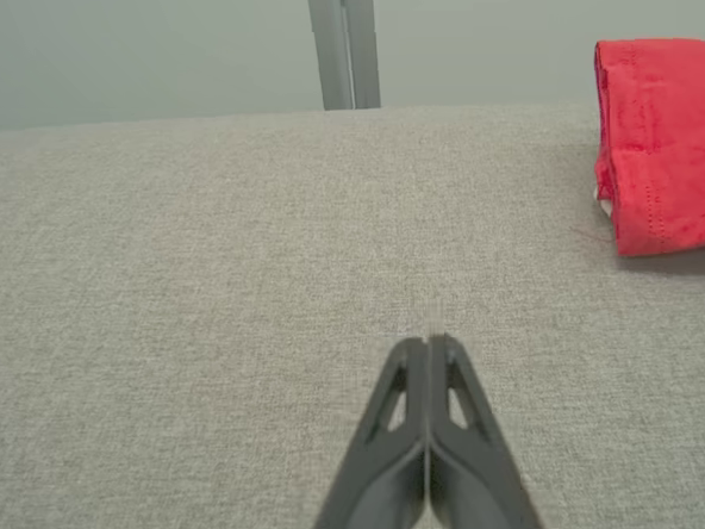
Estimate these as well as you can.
### Camera distance of the surface at (70, 234)? Tell me briefly.
Looks like 31.6 cm.

### The surface at (580, 92) is how far from the surface at (48, 131)? Answer in a sentence.
I'd say 60.0 cm.

### The surface at (554, 70) nearer to the lens than the surface at (697, 428)? Return a boolean.
False

### Give the depth of the surface at (580, 92) relative to the camera. Tell me briefly.
About 74.3 cm from the camera.

